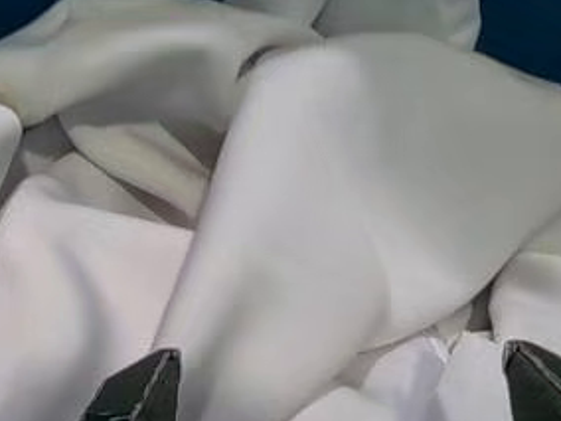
In this picture, how far from the camera is the white cloth near (253, 253) (centimeters)? Just the number.
Answer: 14.2
I'd like the distance from the camera to the spot at (326, 267). Use centimeters. Just the number.
Answer: 15.1
Find the distance between the spot at (463, 414) and the camera. Use centimeters. Just the number.
Answer: 13.5
How far is the spot at (459, 89) from where the picture was taken (centimeters)? Just the number.
Answer: 18.5
